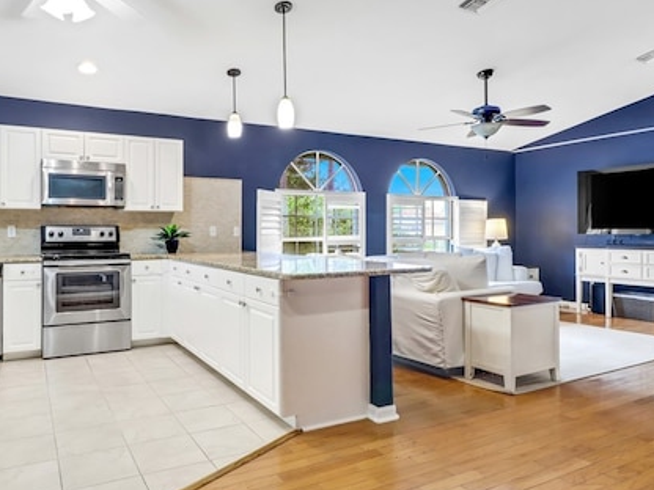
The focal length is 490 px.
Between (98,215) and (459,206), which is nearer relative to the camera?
(98,215)

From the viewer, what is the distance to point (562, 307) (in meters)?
8.06

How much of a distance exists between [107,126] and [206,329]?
110 inches

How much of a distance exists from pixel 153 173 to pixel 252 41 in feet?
5.61

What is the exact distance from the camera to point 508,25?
15.4 feet

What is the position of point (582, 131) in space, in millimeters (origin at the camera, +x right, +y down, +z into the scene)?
(3742, -1693, 7952)

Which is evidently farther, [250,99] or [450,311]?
[250,99]

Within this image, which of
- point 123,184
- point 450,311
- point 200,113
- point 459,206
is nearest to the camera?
point 450,311

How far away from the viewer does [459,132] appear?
24.9ft

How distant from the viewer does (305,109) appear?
19.4 ft

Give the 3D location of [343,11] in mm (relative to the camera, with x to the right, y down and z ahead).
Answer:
(111, -1863, 4008)

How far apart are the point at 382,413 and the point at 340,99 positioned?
3.86 metres

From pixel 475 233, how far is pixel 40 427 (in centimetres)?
709

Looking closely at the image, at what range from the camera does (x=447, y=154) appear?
26.6 ft

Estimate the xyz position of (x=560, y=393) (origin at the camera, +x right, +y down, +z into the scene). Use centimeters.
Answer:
(164, 107, 376)

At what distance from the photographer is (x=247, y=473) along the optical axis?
2.32 meters

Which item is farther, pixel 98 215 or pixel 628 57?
pixel 628 57

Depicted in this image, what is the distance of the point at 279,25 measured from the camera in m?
4.08

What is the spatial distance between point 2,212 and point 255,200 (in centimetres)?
282

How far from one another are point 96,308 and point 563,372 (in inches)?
161

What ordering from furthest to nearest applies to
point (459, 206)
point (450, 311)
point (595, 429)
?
1. point (459, 206)
2. point (450, 311)
3. point (595, 429)

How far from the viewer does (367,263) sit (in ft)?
11.3

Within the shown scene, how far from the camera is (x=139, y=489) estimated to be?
2.09m
